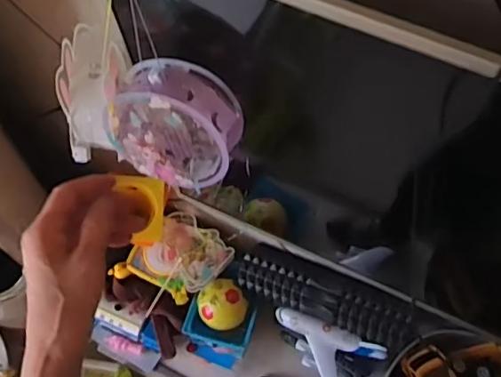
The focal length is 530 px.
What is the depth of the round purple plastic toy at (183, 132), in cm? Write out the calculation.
Endpoints: (113, 97), (235, 147)
Physical size ~ 17.5 cm
Size in pixels = sqrt((235 - 113)**2 + (147 - 97)**2) = 132 px
Distance from the camera = focal length * physical size / size in pixels = 530 * 17.5 / 132 = 70.3 cm
